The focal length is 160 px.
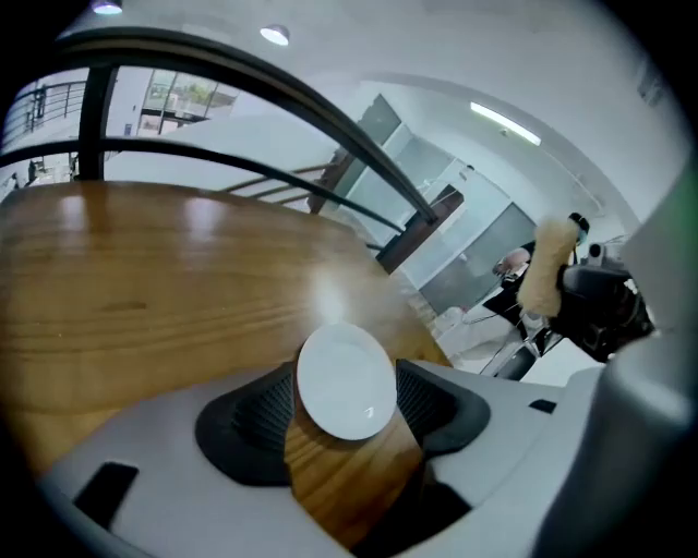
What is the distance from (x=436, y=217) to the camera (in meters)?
1.134

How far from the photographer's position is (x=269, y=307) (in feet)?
0.702

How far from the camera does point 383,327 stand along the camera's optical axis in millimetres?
337

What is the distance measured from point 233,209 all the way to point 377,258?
1.021 meters

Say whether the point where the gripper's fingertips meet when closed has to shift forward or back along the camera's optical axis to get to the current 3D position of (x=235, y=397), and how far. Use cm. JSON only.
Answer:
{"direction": "back", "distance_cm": 6.7}

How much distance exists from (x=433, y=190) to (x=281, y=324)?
3584mm

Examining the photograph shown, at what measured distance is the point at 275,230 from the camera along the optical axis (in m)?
0.328

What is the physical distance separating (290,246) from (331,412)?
0.295 metres

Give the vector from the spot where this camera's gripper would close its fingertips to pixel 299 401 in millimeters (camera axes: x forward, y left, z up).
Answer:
(46, 63, -82)

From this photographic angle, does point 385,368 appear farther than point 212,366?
Yes

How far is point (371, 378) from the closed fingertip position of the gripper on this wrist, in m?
0.150

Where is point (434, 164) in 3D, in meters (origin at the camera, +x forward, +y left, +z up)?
(2.636, -1.708, 2.320)

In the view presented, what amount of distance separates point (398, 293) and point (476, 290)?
9.355ft

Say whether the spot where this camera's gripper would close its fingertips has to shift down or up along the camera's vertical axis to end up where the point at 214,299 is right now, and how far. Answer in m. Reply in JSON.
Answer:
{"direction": "up", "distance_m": 0.031}

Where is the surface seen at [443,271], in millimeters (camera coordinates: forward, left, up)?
(2796, -1757, 167)

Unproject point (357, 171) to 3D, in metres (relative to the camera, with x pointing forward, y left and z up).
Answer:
(3.083, -0.188, 2.300)

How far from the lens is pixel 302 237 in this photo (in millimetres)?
377

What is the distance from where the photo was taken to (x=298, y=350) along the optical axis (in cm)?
20.0

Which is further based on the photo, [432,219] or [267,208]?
[432,219]

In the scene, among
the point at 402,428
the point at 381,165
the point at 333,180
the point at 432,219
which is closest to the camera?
the point at 402,428

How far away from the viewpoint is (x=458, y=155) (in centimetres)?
229.9

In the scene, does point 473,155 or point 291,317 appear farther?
point 473,155

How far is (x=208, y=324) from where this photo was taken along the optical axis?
149mm

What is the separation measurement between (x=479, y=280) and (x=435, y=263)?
840 mm

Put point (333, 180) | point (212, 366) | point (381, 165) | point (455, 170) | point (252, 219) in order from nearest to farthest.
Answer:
point (212, 366) < point (252, 219) < point (381, 165) < point (333, 180) < point (455, 170)

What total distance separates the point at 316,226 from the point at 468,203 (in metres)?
3.189

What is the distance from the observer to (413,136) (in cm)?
276.3
